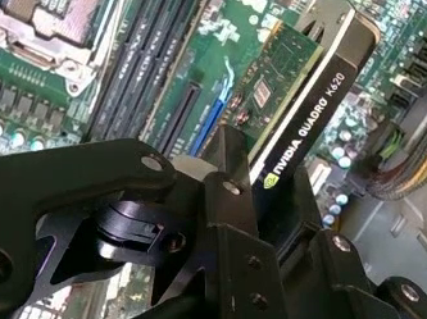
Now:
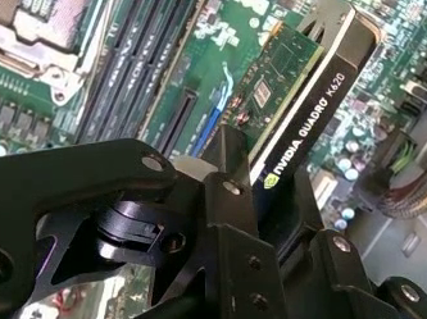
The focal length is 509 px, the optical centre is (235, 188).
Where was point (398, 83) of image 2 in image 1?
[387, 77]
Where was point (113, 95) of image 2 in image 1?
[123, 87]
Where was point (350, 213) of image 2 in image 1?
[344, 199]
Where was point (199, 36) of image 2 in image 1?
[202, 32]
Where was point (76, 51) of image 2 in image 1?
[89, 46]
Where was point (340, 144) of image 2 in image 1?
[334, 133]
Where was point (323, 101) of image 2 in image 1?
moved
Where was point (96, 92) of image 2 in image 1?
[108, 84]
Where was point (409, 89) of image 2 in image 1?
[398, 82]
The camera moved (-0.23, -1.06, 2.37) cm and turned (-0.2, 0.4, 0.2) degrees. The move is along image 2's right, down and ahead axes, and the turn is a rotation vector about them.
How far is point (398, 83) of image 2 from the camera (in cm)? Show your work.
Match in image 1: (387, 77)
Lens distortion: small
Corrected for the turn = (387, 77) rotated by (0.2, -0.4, -0.2) degrees = (383, 75)
Shift in x = 383 - 398 = -15 px
Pixels from centre = 383 - 235 = 148 px
Depth = (focal length * move right - pixels from centre * move ahead) / shift = (509 * (-0.23) - 148 * 2.37) / (-15) = (-117.07 - 350.76) / (-15) = -467.83 / (-15) = 31.2 cm
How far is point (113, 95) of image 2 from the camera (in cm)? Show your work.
Match in image 1: (123, 87)
Lens distortion: small
Corrected for the turn = (123, 87) rotated by (0.2, -0.4, -0.2) degrees = (119, 85)
Shift in y = 85 - 95 = -10 px
Pixels from centre = 85 - 188 = -103 px
Depth = (focal length * move down - pixels from centre * move ahead) / shift = (509 * (-1.06) - (-103) * 2.37) / (-10) = (-539.54 - (-244.11)) / (-10) = -295.43 / (-10) = 29.5 cm
